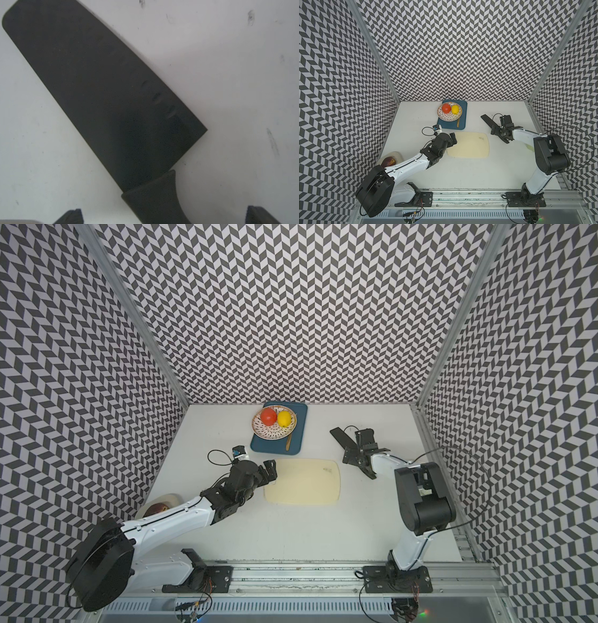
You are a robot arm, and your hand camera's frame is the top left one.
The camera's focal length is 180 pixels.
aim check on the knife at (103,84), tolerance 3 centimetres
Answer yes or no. No.
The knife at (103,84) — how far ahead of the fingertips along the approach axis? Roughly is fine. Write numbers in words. Six centimetres.
